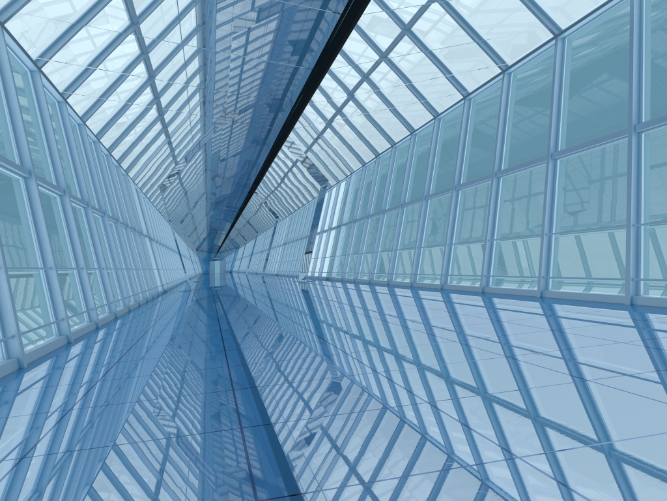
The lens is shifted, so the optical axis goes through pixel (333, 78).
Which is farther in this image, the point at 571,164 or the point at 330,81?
the point at 571,164

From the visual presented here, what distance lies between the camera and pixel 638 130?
299 inches

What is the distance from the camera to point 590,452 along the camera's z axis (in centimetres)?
214

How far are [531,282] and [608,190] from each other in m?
11.6

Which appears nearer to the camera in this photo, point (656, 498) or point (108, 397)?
point (656, 498)

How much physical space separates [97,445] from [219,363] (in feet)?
7.25

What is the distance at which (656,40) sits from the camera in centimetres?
4897

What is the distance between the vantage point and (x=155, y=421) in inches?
120

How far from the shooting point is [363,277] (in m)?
33.2

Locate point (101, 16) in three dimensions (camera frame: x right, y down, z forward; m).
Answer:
(-3.17, -0.84, 7.53)

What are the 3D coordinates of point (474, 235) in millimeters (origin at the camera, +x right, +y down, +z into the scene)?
(8522, 9500, 33328)

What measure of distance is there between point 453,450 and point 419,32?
6.11m

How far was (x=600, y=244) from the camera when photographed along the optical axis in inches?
1555

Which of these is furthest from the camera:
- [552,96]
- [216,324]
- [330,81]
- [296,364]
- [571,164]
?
[571,164]

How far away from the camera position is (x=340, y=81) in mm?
9366

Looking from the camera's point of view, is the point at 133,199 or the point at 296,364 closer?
the point at 296,364

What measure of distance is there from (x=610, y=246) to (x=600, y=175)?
517 centimetres

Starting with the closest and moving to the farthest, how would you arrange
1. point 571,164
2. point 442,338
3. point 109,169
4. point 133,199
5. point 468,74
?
point 442,338
point 468,74
point 109,169
point 133,199
point 571,164

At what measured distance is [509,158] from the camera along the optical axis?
38.6m

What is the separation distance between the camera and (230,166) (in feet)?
55.9

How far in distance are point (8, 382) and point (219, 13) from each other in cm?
430

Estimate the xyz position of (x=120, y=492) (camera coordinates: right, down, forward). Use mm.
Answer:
(-802, 1561, 2080)

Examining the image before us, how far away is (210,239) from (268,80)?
54647 millimetres
